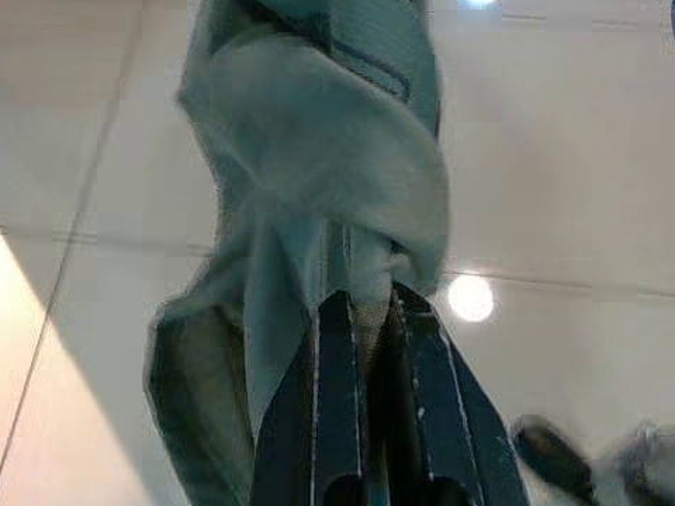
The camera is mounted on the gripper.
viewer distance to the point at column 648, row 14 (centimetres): 104.5
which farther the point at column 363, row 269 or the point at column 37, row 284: point at column 37, row 284
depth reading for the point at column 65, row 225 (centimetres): 91.0
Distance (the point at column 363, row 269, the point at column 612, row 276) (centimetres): 89.0
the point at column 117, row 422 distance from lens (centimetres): 82.6
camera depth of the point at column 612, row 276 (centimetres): 88.2
